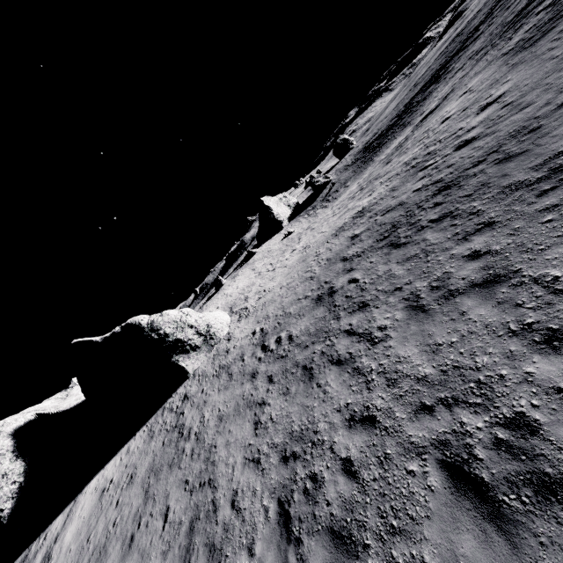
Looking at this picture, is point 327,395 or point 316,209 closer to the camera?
point 327,395

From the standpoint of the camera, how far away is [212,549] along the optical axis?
7.23m

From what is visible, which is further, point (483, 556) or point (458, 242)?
point (458, 242)

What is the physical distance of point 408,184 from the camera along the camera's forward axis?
14766 mm

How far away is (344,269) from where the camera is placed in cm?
1330

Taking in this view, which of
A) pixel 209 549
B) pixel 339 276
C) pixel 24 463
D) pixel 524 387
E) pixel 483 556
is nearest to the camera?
pixel 483 556

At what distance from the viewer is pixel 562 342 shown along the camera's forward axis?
14.1 ft

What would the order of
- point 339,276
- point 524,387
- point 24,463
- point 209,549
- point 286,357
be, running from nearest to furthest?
point 524,387 → point 209,549 → point 286,357 → point 339,276 → point 24,463

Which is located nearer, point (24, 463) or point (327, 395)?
point (327, 395)

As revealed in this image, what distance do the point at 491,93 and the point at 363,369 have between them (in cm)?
1580

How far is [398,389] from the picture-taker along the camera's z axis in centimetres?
617

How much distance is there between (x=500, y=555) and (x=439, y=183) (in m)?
11.7

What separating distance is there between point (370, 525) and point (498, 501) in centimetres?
208

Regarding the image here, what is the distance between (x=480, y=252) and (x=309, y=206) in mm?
52273

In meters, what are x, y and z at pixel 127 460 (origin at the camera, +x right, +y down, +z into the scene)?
(-8.88, 10.35, 16.28)

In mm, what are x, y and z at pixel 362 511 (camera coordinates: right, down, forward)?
(1441, 4073, 4984)

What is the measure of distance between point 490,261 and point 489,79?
1618 cm

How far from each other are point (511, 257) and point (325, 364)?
5641 mm

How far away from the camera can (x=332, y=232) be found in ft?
70.0

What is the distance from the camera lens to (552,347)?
438 centimetres

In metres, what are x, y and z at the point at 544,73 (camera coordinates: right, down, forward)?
(9.86, -7.78, 10.53)

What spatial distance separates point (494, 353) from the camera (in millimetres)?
5035

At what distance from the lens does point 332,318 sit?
10.9 m
